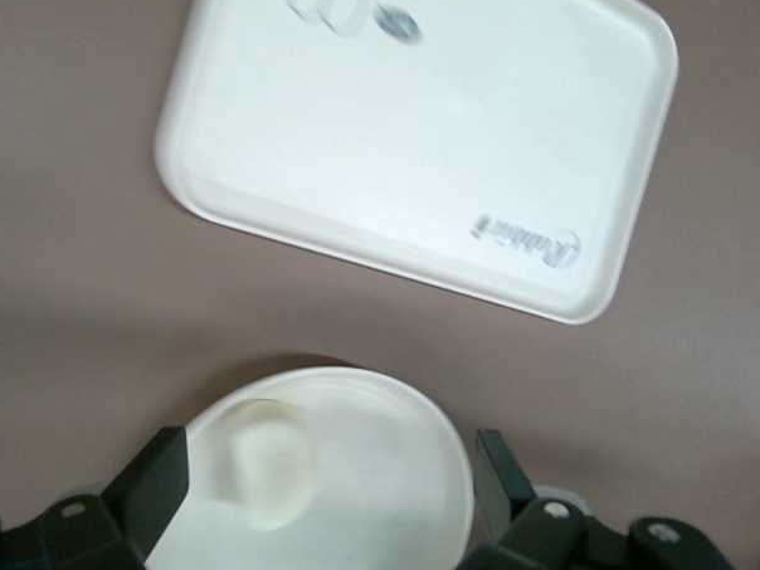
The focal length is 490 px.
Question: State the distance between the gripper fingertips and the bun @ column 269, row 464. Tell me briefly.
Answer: My estimate: 4.7 inches.

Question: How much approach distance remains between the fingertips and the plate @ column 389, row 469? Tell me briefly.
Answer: 5.2 inches ahead.

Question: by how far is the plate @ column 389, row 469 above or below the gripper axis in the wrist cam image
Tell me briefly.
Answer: Around 2.8 inches down, I think.

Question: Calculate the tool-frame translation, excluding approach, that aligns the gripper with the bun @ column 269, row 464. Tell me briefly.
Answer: The gripper should go 1.6 inches left and 2.1 inches down.

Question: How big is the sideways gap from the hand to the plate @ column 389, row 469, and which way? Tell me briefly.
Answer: Around 1.1 inches right.

